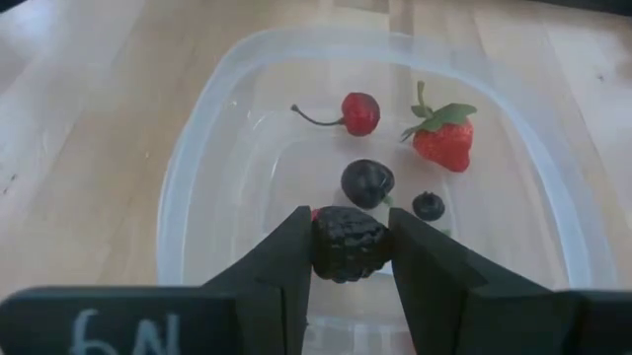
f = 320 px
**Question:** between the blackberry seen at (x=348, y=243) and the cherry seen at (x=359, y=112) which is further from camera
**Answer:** the cherry

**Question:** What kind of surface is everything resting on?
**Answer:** Everything is resting on a light-coloured wooden surface.

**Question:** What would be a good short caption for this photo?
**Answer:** Gripper handling fruit over a clear container

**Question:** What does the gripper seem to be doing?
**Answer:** It seems to be picking up or putting down a piece of fruit at a plastic container.

